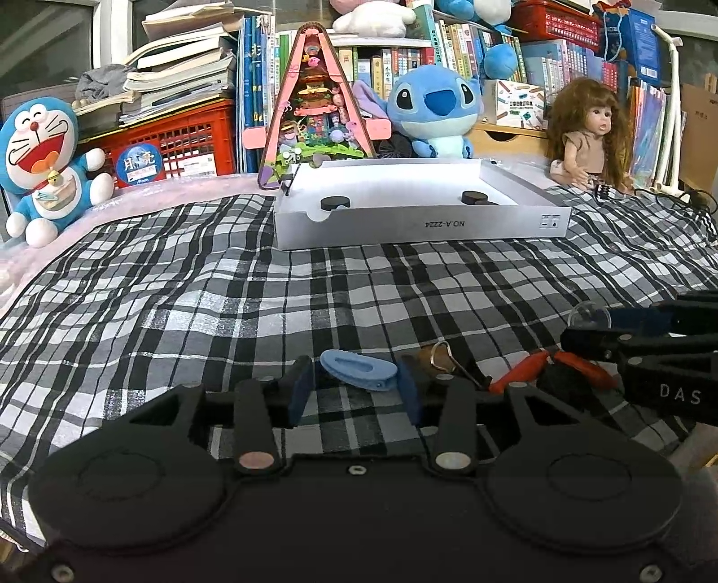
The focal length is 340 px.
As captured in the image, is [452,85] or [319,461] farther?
[452,85]

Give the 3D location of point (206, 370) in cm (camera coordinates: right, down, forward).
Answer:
(-8.2, 4.8, 16.5)

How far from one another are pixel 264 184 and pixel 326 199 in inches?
5.84

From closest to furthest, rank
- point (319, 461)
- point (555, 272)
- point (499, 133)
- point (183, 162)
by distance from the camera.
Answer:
point (319, 461) → point (555, 272) → point (183, 162) → point (499, 133)

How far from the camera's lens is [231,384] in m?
0.162

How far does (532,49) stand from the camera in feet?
1.808

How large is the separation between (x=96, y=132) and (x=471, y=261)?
659mm

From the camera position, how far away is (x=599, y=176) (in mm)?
513

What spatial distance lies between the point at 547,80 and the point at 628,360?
26.88 inches

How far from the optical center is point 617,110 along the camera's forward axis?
43.5cm

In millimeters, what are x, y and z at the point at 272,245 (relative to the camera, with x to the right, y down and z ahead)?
(-75, -32, 291)

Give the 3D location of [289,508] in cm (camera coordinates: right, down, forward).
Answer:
(-1.1, 3.8, 4.6)

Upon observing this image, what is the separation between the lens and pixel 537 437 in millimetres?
60

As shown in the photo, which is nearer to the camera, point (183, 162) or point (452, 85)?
point (452, 85)

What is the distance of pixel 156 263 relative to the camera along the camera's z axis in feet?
0.930

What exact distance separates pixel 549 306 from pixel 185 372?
0.786 ft

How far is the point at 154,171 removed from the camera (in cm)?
51.6

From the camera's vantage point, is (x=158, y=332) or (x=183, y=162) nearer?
(x=158, y=332)

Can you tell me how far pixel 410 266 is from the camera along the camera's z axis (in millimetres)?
264

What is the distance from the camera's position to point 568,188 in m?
0.452

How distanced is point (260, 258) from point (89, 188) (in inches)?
17.62

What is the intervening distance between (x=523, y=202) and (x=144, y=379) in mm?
441

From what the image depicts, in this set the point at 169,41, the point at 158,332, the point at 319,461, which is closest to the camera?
the point at 319,461
